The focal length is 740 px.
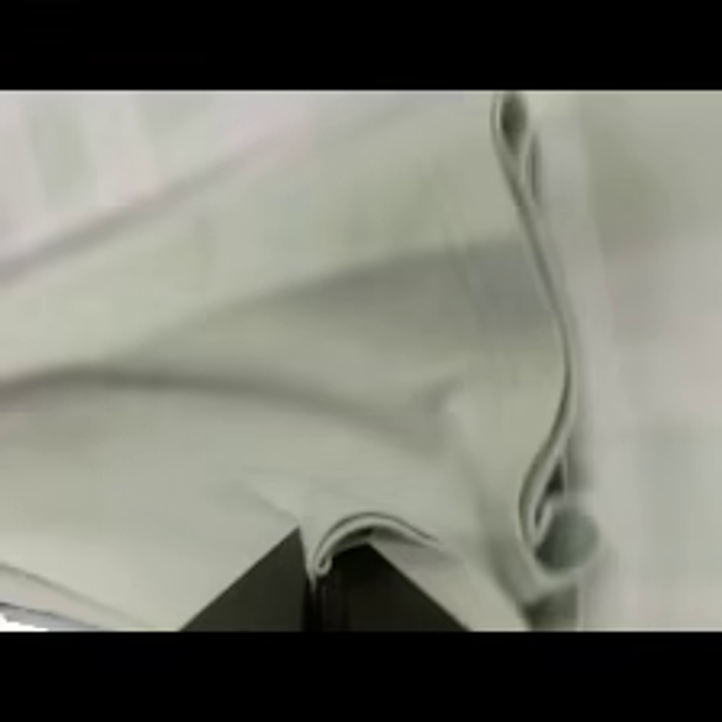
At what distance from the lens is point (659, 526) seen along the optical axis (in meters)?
0.194

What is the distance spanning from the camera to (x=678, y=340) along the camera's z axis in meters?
0.179

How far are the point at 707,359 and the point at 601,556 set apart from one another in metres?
0.062

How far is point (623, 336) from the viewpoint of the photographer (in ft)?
0.616

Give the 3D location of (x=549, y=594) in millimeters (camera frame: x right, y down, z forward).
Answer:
(69, 56, 215)

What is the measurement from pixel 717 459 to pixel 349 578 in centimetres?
9.6

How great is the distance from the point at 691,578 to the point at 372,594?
3.80 inches

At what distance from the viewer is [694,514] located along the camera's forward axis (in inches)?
7.36

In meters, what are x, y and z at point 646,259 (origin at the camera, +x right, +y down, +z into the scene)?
(0.080, -0.034, 0.179)

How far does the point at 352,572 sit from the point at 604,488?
0.083 meters

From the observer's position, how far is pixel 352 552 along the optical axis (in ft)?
0.571

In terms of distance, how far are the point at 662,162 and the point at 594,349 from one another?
0.156 feet

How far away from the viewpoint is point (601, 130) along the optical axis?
0.178 metres

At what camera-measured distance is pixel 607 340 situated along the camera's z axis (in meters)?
0.191

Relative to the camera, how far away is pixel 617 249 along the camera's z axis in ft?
0.601

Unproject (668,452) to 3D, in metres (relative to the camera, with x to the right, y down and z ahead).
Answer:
(0.090, 0.013, 0.188)

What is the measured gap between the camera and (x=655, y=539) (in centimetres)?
19.5

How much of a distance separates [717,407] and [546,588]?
0.233 ft
